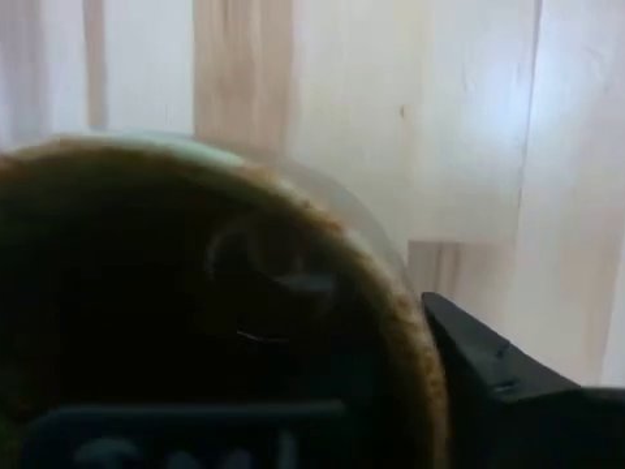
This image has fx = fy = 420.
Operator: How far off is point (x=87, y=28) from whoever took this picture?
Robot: 6.9 in.
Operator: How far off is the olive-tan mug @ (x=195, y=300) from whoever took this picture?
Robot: 6.6 in.
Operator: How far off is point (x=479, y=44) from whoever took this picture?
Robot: 6.1 in.
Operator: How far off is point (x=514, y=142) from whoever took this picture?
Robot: 6.3 in.
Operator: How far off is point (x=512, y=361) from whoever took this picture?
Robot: 2.6 in.
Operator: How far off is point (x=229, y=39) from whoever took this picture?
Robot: 6.6 in.
